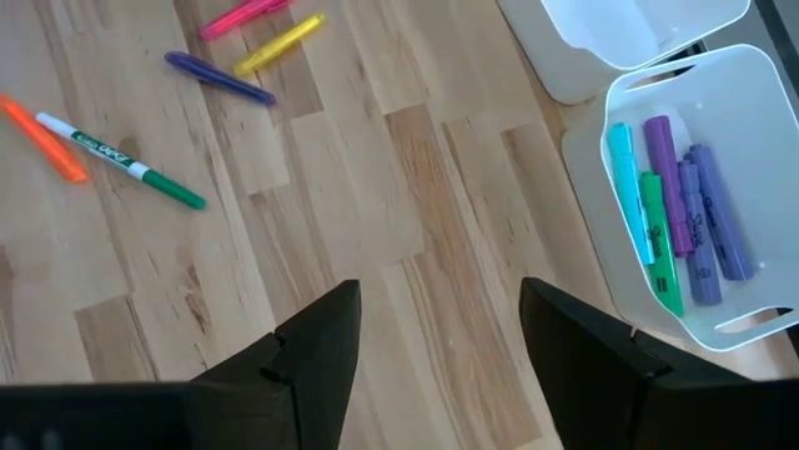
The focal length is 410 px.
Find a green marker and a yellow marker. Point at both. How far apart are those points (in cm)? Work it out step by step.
Green marker: at (59, 126), depth ≈ 29.9 cm
Yellow marker: at (265, 55), depth ≈ 32.3 cm
Offset in the image plane ≈ 15.9 cm
Depth offset = 32.3 - 29.9 = 2.4 cm
Straight-line distance = sqrt(offset in the image plane^2 + depth offset^2) = sqrt(15.9^2 + 2.4^2) = 16.1 cm
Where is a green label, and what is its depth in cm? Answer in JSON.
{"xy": [95, 145], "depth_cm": 29.9}
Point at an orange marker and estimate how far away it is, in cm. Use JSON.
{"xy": [65, 163], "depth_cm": 29.6}
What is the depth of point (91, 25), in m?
0.32
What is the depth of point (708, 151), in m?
0.34
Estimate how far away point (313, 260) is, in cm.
31.5
